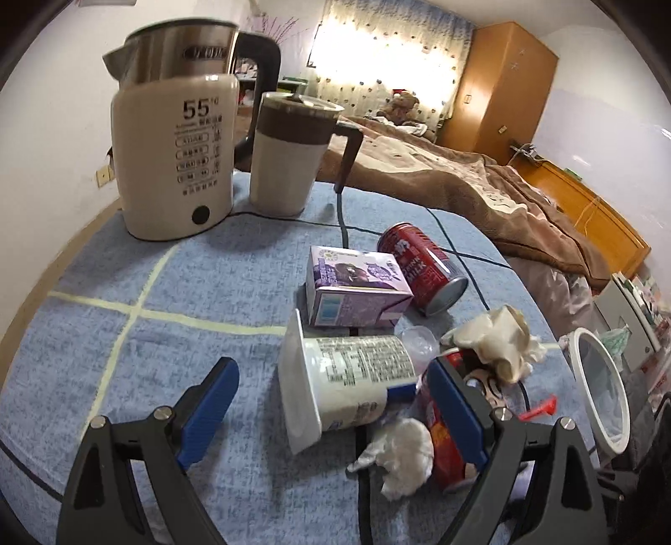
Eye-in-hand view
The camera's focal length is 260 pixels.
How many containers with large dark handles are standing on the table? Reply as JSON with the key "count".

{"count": 2}

What's the range from the camera to the point at pixel <126, 336> in millimetres? Number only.

135

Tell me if the point at <232, 381> is farther away than the point at <257, 320>.

nope

Does the point at <241, 310> appear closer to the camera than the point at <329, 386> in this picture?

nope

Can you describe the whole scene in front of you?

I see a bedroom with a table covered in a blue cloth, holding a kettle, a smaller handled container, a purple box, red packaging and crumpled tissues. My gripper is at the bottom of the view, near the clutter. Behind the table are a bed with a brown blanket, a wooden wardrobe and a curtained window.

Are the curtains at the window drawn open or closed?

The curtains are drawn closed, with light coming through them.

